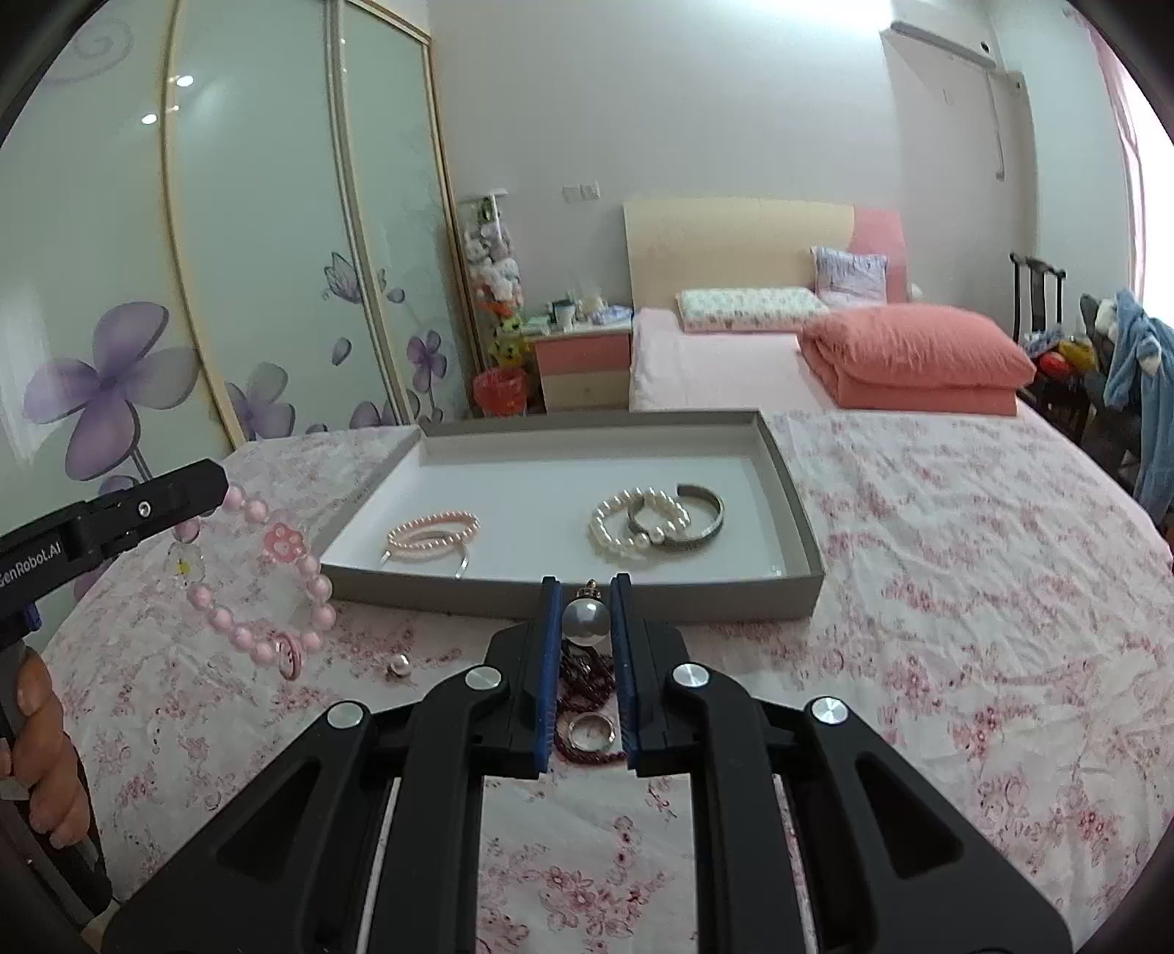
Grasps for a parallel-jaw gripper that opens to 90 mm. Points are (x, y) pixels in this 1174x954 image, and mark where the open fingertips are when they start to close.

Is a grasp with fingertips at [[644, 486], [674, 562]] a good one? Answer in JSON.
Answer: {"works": true}

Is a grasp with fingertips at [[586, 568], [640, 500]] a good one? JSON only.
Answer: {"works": false, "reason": "slips"}

